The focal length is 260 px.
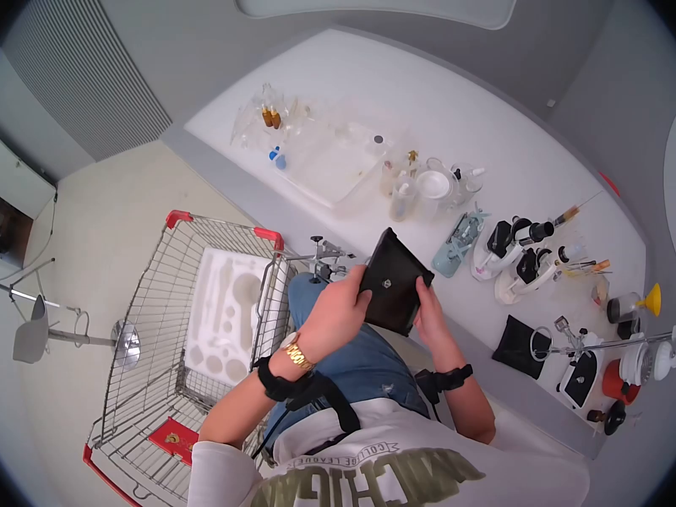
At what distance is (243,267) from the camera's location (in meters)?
0.82

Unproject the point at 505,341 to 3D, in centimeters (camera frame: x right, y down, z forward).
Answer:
(48.5, 25.7, 61.4)

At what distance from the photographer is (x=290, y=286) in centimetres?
79.3

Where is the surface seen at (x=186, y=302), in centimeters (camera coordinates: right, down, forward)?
(-61.1, 19.9, 91.1)

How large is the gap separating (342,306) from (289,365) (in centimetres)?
9.8

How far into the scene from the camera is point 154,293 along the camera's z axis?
2.326 ft

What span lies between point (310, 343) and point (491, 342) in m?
0.57

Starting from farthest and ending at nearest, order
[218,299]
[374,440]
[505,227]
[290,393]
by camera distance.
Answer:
[218,299]
[505,227]
[290,393]
[374,440]

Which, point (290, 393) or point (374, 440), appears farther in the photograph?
point (290, 393)

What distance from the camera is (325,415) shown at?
1.229ft

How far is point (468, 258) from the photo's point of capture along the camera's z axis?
677mm

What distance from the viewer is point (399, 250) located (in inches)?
15.65

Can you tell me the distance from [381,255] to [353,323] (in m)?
0.11

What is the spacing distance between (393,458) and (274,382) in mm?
168

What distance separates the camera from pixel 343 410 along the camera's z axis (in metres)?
0.36

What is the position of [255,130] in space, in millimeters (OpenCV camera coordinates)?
(-296, -442, 834)

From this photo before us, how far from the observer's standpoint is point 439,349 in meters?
0.42

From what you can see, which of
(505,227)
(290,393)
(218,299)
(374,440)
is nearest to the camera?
(374,440)

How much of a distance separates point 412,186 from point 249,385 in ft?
1.72

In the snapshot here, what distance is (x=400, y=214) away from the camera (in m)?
0.69

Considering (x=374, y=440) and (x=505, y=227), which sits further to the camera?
(x=505, y=227)

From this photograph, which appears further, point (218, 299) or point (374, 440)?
point (218, 299)

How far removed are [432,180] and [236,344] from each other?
0.76 m
